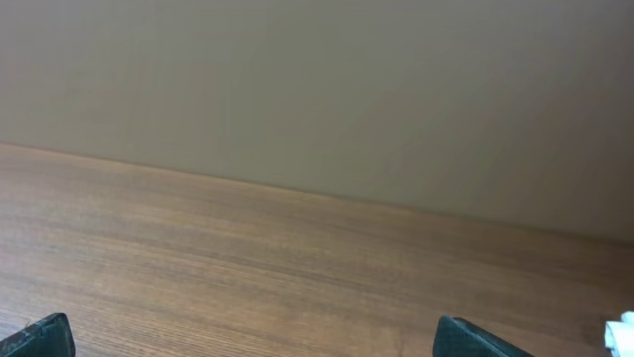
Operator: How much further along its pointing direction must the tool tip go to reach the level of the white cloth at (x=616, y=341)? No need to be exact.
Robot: about 8 inches
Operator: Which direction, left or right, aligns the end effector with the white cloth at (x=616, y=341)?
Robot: right
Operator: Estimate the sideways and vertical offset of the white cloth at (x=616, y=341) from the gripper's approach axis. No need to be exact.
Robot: right by 13 inches, then down by 8 inches
